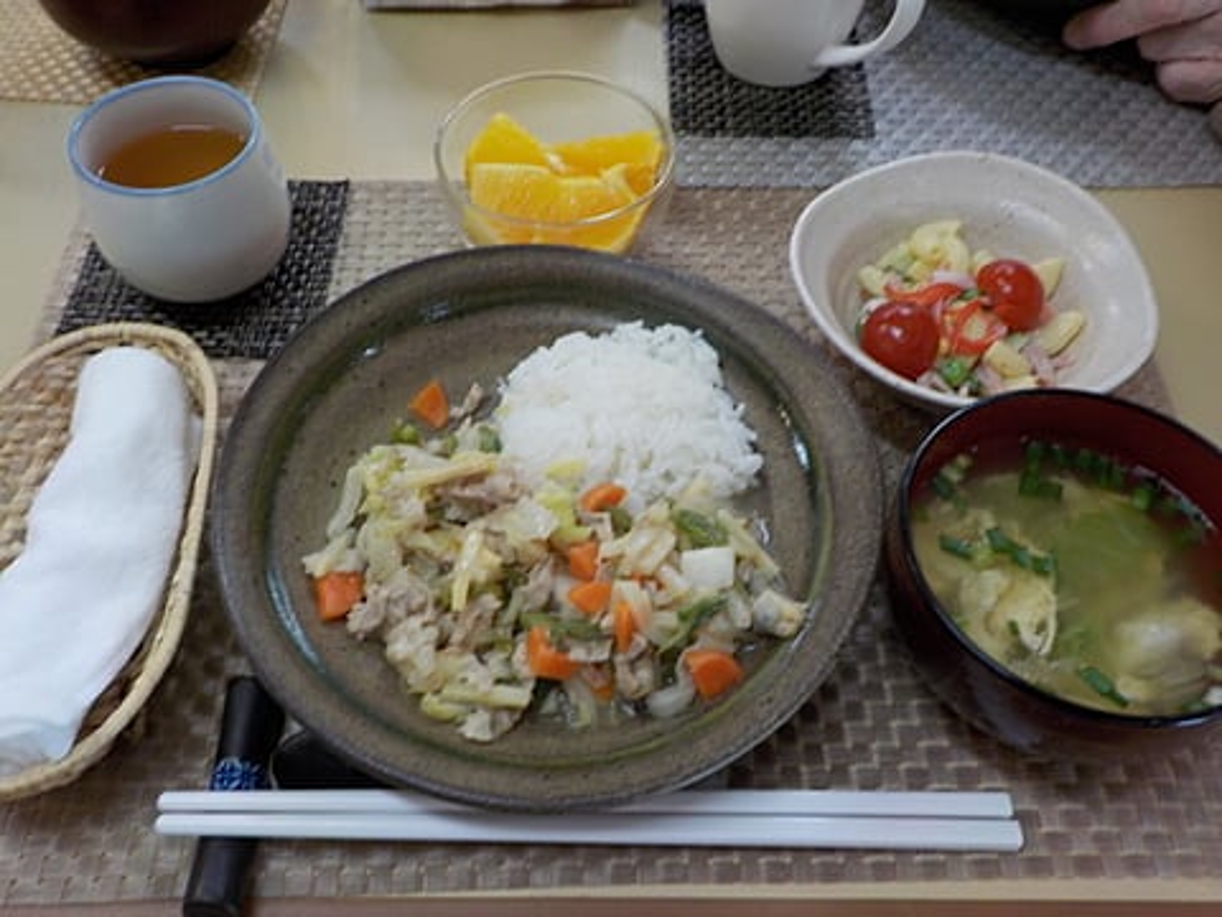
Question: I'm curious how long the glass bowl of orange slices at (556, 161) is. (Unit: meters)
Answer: Roughly 0.09 metres

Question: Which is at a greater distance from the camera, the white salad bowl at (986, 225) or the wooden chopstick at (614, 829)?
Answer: The white salad bowl

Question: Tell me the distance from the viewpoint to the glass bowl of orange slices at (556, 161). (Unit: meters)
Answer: Roughly 0.62 metres

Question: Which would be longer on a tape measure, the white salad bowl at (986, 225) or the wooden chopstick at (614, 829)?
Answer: The wooden chopstick

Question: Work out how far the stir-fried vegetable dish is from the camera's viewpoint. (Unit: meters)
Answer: Roughly 0.50 metres

